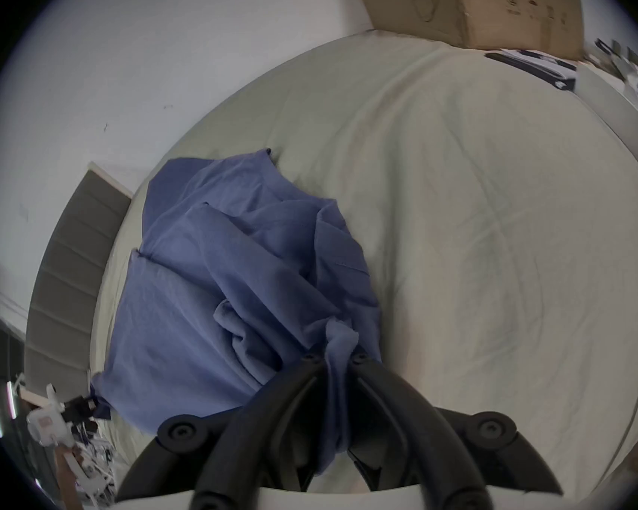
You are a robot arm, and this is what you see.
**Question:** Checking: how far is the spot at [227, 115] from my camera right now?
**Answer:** 19.1in

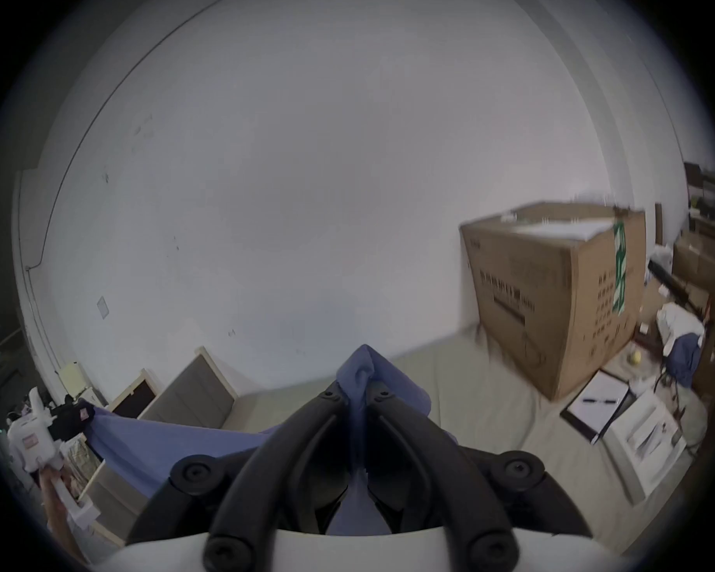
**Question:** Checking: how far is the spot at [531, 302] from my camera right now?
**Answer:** 20.9in

